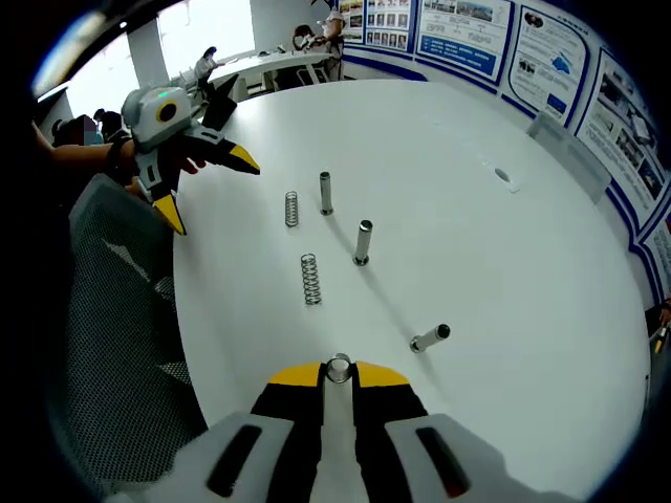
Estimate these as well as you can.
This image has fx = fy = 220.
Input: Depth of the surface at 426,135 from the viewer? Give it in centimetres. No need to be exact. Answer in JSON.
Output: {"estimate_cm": 40}
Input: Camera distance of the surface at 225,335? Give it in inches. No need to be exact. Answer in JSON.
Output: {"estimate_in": 8}
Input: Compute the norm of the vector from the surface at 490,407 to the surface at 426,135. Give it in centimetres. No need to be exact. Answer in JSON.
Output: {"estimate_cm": 49}
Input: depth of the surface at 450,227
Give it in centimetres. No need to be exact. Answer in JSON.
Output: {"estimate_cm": 27}
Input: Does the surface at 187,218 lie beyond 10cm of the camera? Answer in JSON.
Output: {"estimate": true}
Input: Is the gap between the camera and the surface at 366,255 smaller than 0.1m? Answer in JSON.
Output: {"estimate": false}
